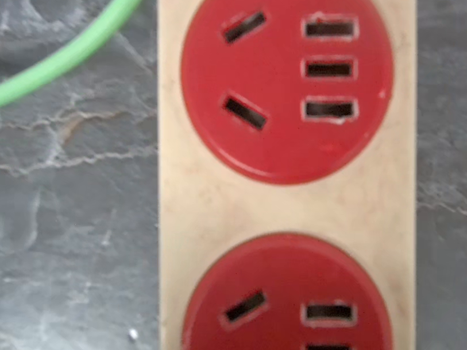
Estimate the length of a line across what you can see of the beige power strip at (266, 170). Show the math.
Physical size ≈ 4.4 cm
Opposite edges: (159, 170), (415, 170)
Apparent size = 415 − 159 = 256 px
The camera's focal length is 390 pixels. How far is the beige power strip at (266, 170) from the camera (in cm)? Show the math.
Distance = focal length × physical size / apparent size = 390 × 4.4 / 256 = 6.7 cm
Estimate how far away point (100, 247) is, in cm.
9.6
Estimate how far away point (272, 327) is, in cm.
6.5
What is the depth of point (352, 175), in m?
0.066
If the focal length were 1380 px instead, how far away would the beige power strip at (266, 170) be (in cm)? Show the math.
Distance = focal length × physical size / apparent size = 1380 × 4.4 / 256 = 23.7 cm
